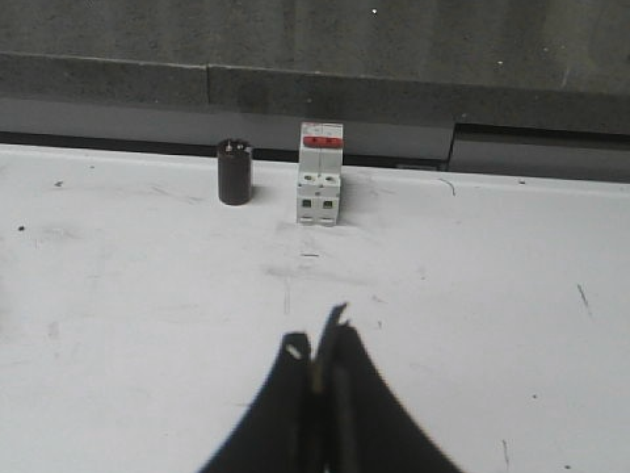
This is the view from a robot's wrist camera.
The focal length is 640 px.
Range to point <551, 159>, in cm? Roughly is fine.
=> 61 centimeters.
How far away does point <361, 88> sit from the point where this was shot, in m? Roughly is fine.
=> 0.56 meters.
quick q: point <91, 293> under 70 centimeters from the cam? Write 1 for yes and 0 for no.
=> 1
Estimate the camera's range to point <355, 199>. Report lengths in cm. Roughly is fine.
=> 58 centimeters.
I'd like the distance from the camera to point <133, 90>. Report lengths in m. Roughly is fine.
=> 0.57 meters.
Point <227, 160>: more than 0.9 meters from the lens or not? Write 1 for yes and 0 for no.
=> 0
